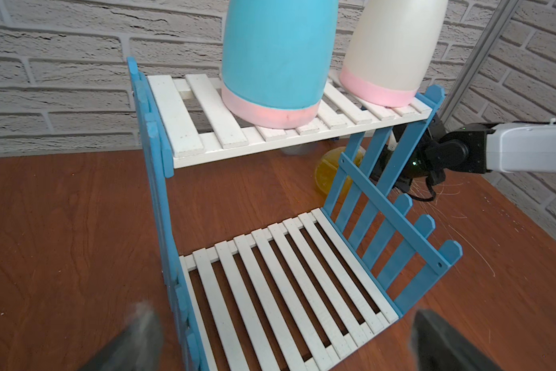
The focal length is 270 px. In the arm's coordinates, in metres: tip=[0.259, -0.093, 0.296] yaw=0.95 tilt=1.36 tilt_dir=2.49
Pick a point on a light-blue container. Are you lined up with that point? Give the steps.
Light-blue container: at (283, 8)
Going straight down, the gripper lands: below the image
Gap right in the image ≈ -0.017 m
Gap up in the image ≈ 0.137 m
Image right, in the arm's axes = (cos(yaw), sin(yaw)) = (cos(0.95), sin(0.95)) = (0.582, 0.813)
Image up, in the arm's axes = (-sin(yaw), cos(yaw)) = (-0.813, 0.582)
Move = gap right × image right + gap up × image up = -0.017 × (0.582, 0.813) + 0.137 × (-0.813, 0.582) = (-0.121, 0.066) m
Goal = tip + move = (0.259, -0.093) + (-0.121, 0.066) = (0.138, -0.027) m
Distance to move = √((-0.121)² + 0.066²) = 0.138 m
Lined up (within 0.02 m)? 0.138 ≥ 0.02, so no
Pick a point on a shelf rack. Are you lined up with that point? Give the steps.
Shelf rack: at (176, 146)
Going straight down, the gripper lands: below the image
Gap right in the image ≈ -0.071 m
Gap up in the image ≈ 0.097 m
Image right, in the arm's axes = (cos(yaw), sin(yaw)) = (cos(0.95), sin(0.95)) = (0.582, 0.813)
Image up, in the arm's axes = (-sin(yaw), cos(yaw)) = (-0.813, 0.582)
Move = gap right × image right + gap up × image up = -0.071 × (0.582, 0.813) + 0.097 × (-0.813, 0.582) = (-0.120, -0.001) m
Goal = tip + move = (0.259, -0.093) + (-0.120, -0.001) = (0.139, -0.094) m
Distance to move = √((-0.120)² + (-0.001)²) = 0.120 m
Lined up (within 0.02 m)? 0.120 ≥ 0.02, so no
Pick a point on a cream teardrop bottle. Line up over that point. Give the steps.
Cream teardrop bottle: at (395, 35)
Going straight down, the gripper lands: below the image
Gap right in the image ≈ 0.086 m
Gap up in the image ≈ 0.214 m
Image right, in the arm's axes = (cos(yaw), sin(yaw)) = (cos(0.95), sin(0.95)) = (0.582, 0.813)
Image up, in the arm's axes = (-sin(yaw), cos(yaw)) = (-0.813, 0.582)
Move = gap right × image right + gap up × image up = 0.086 × (0.582, 0.813) + 0.214 × (-0.813, 0.582) = (-0.124, 0.194) m
Goal = tip + move = (0.259, -0.093) + (-0.124, 0.194) = (0.135, 0.101) m
Distance to move = √((-0.124)² + 0.194²) = 0.230 m
Lined up already (within 0.02 m)? 0.230 ≥ 0.02, so no
